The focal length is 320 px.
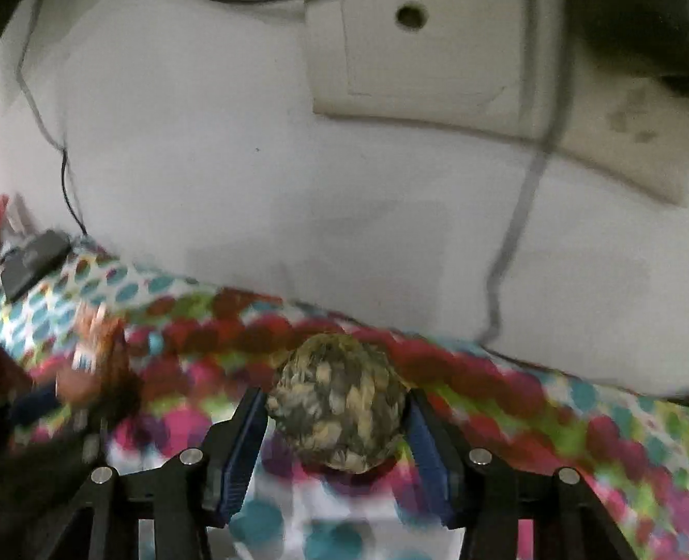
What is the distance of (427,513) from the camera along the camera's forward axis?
101 millimetres

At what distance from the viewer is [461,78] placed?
3.65 inches

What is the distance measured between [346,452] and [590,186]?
137 millimetres

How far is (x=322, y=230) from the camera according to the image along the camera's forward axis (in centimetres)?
16.4

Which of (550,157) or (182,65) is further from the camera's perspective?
(182,65)

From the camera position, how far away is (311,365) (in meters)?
0.101

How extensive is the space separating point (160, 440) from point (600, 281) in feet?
0.757

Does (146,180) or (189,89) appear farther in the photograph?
(146,180)

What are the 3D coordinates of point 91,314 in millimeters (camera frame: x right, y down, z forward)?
(-139, 15, 134)

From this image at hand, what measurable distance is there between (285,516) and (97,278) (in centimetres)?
27.2

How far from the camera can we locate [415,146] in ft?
0.395

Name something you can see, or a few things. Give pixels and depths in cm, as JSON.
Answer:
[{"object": "round woven ball", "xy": [339, 402], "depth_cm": 9.3}]

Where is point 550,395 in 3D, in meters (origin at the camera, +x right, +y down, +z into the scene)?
(0.114, 0.060, 0.140)

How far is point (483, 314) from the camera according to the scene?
156 millimetres

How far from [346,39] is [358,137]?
4.4cm

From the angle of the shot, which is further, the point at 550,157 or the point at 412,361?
the point at 412,361

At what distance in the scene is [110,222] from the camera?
23.8 centimetres

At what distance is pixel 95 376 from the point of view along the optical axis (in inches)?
4.45
